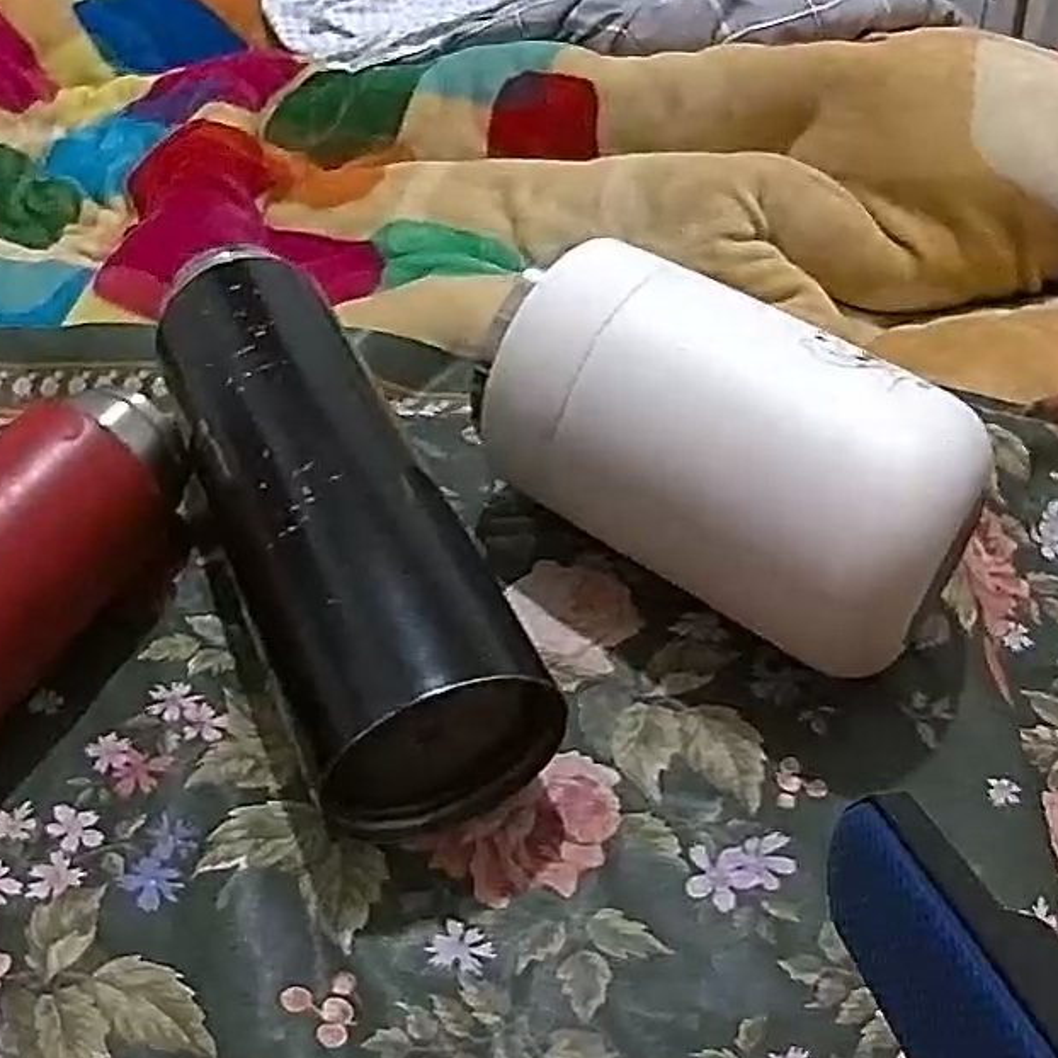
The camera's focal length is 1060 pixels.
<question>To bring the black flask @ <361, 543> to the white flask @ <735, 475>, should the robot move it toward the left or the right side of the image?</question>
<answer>right</answer>
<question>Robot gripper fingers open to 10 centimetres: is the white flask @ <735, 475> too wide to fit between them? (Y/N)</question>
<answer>N</answer>
